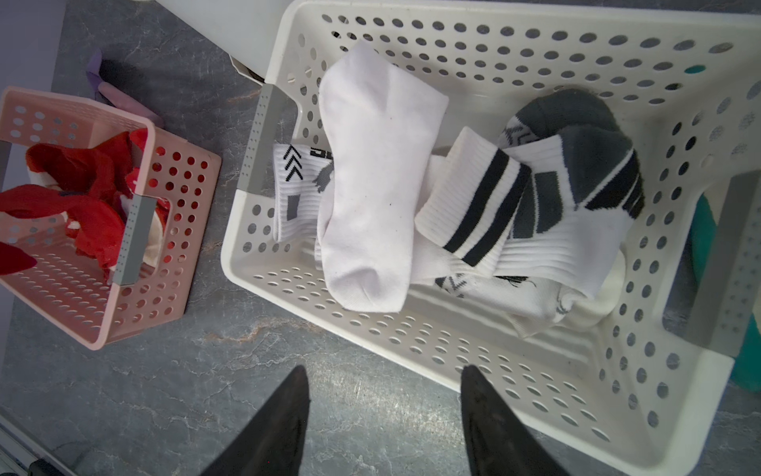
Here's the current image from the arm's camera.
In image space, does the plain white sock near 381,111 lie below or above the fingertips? above
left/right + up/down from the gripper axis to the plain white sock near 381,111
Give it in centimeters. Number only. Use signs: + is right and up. -0.2, 7.5
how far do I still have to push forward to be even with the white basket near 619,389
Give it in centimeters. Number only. 4.4
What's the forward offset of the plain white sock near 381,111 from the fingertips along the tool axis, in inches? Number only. 5.4
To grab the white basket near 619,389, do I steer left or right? right
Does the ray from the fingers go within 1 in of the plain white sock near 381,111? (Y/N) N
